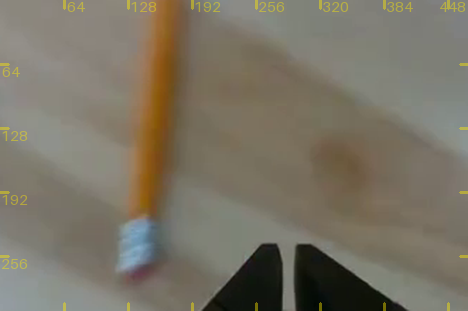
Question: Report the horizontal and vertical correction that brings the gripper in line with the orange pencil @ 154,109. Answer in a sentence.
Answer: Before approaching the orange pencil @ 154,109, the arm must first move 1.4 inches left and 1.2 inches up.

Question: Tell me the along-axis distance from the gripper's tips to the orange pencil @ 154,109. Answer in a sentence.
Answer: The gripper's remaining advance to be level with the orange pencil @ 154,109 is 1.2 inches.

